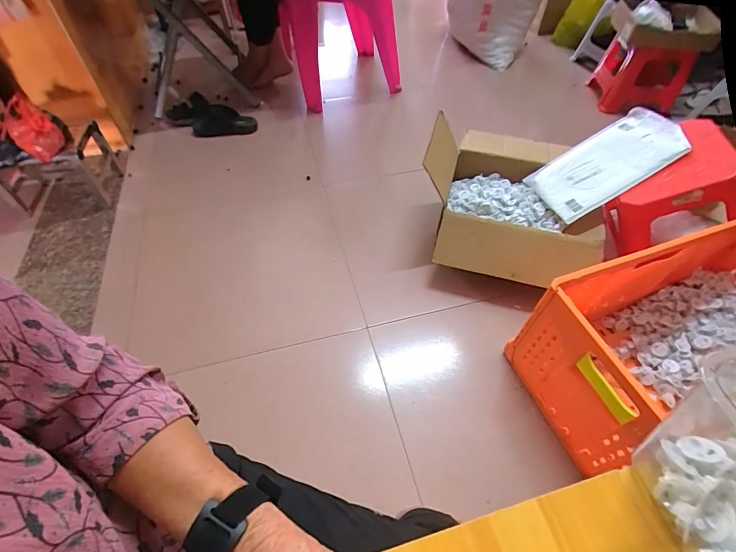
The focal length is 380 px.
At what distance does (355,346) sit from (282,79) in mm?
1281

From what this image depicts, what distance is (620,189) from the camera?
0.954 m

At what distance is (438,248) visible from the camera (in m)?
1.028

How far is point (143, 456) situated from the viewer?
0.291m

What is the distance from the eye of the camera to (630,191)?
0.944m

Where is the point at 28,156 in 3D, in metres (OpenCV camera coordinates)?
(-1.035, -0.363, 1.152)

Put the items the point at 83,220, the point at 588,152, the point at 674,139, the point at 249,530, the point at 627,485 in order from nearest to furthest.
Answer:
the point at 249,530 → the point at 627,485 → the point at 674,139 → the point at 588,152 → the point at 83,220

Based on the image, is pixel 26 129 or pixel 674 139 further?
pixel 26 129

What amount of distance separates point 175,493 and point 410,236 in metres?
1.163

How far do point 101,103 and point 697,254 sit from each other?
2.017 metres

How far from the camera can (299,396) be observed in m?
0.915

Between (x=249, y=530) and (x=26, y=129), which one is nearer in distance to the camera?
(x=249, y=530)

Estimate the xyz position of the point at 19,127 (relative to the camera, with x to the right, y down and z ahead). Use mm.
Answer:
(-1047, -445, 1136)

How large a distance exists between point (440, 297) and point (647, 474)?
760 mm

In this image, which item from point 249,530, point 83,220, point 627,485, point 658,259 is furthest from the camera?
point 83,220

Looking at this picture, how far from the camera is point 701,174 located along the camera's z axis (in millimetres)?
867

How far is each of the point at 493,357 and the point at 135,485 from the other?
0.814 meters

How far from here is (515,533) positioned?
0.300 meters

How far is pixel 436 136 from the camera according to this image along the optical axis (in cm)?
99.2

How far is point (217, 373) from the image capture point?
922 mm

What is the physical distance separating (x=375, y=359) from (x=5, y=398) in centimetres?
75.5

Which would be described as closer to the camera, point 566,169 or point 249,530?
point 249,530

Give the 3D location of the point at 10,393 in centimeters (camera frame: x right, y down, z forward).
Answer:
(-22.1, 7.3, 23.4)
